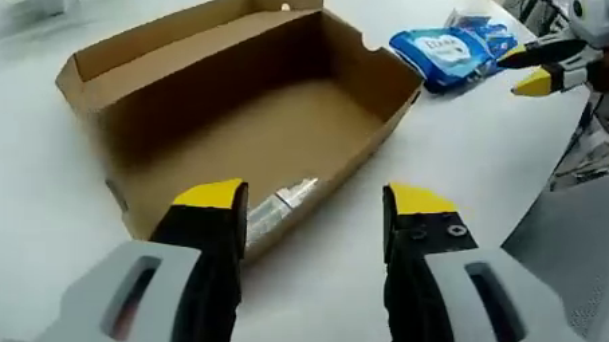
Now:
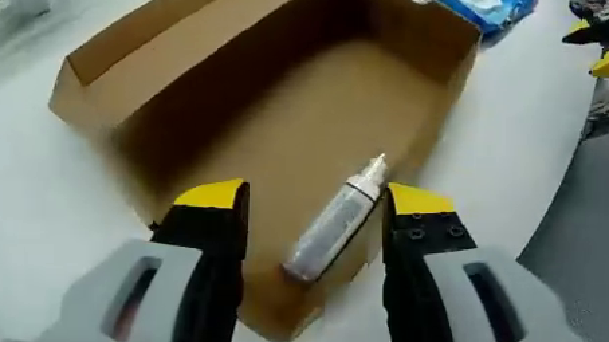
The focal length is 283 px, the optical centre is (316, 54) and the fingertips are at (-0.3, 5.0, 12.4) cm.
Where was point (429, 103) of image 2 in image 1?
[367, 139]
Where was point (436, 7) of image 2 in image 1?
[385, 54]
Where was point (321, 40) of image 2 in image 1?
[290, 76]
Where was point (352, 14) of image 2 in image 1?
[316, 56]
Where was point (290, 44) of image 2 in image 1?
[257, 74]
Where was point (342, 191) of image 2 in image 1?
[270, 198]
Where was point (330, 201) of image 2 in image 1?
[260, 204]
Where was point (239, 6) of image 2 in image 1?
[219, 35]
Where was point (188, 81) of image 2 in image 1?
[165, 85]
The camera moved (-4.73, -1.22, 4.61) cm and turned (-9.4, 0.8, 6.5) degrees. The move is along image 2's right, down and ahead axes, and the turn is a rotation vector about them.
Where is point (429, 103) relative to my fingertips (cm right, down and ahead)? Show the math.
Match in image 1: (367, 139)
Lens distortion: too large to triangulate
Estimated depth ≈ 28.0 cm
Right of the camera ≈ 12.1 cm
Down from the camera ≈ 5.3 cm
Offset = (right, down, depth) - fingertips = (12.1, 5.3, 28.0) - (-0.3, 5.0, 12.4) = (12.4, 0.3, 15.6) cm
Between the fingers? no
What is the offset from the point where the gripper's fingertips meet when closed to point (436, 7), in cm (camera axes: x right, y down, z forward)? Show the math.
Match in image 1: (385, 54)
Lens distortion: too large to triangulate
Estimated depth ≈ 25.9 cm
Right of the camera ≈ 11.9 cm
Down from the camera ≈ -4.6 cm
Offset = (right, down, depth) - fingertips = (11.9, -4.6, 25.9) - (-0.3, 5.0, 12.4) = (12.2, -9.6, 13.5) cm
Between the fingers? no
